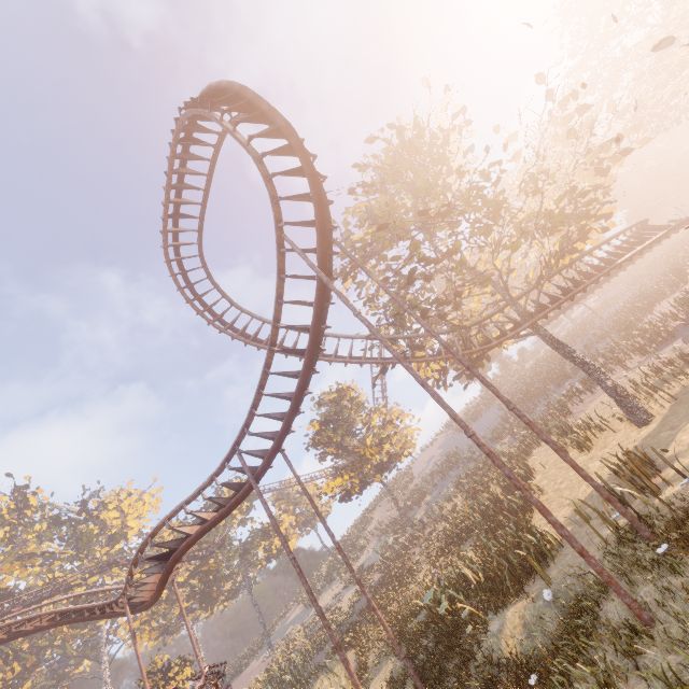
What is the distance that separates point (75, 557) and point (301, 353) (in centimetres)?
5555

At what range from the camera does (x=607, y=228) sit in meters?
18.8

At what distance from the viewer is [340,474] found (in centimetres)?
3164

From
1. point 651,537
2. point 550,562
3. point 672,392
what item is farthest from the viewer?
point 672,392

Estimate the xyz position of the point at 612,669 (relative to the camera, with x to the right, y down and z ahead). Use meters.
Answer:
(3.82, 4.63, 4.91)

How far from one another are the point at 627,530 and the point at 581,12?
46620mm

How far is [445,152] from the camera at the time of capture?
67.6 feet

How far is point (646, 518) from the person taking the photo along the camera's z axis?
855cm

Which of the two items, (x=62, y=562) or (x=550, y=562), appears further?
(x=62, y=562)

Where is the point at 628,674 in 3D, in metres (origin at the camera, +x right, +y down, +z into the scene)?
(3.83, 4.46, 4.65)

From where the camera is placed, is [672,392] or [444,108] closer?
[672,392]

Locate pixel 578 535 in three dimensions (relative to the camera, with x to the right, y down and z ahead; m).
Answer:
(7.70, 6.29, 11.34)

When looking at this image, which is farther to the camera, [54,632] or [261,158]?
[54,632]

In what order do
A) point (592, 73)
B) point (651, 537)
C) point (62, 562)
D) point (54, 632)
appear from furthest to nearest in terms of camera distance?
1. point (62, 562)
2. point (54, 632)
3. point (592, 73)
4. point (651, 537)

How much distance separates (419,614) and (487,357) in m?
14.6

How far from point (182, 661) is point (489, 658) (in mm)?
30461

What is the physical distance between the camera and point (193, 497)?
13.1 metres

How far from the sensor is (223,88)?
12602 mm

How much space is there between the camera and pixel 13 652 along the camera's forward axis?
123 feet

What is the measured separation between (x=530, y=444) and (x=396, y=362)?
13835 mm

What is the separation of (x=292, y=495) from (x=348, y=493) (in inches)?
1344

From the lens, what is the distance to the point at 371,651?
17766 mm

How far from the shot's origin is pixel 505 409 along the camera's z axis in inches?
1747
